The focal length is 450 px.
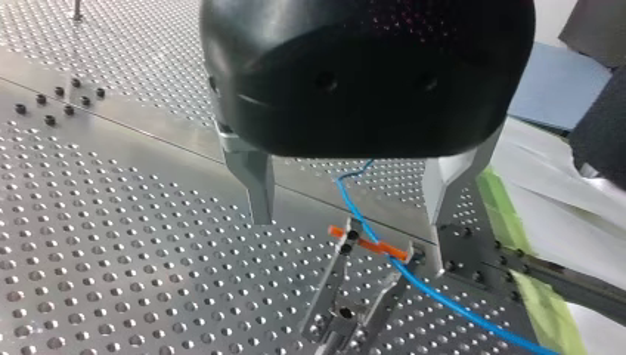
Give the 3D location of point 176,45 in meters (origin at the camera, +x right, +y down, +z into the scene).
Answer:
(-0.229, -0.237, 0.729)

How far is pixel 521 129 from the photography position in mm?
1051

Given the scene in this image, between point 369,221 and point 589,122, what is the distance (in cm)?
82.2

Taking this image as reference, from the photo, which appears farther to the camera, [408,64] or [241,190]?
[241,190]

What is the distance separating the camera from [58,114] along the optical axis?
0.46 m

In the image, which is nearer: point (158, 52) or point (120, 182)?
point (120, 182)

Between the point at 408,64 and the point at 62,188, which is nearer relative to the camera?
the point at 408,64

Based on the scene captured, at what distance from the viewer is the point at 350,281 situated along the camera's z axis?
39.9 centimetres

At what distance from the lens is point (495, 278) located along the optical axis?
483mm

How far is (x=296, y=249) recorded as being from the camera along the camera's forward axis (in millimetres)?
412

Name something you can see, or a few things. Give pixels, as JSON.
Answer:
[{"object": "orange-tabbed fork clip", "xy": [369, 247]}]

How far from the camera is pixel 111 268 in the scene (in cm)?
32.4

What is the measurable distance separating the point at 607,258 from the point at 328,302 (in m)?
0.59

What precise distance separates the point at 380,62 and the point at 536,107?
1.26m

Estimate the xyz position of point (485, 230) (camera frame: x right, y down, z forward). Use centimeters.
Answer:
(21.0, 4.9, 56.7)

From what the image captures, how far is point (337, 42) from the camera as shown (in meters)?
0.07

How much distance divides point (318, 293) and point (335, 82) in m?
0.12

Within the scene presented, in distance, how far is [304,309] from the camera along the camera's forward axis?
35.3 cm
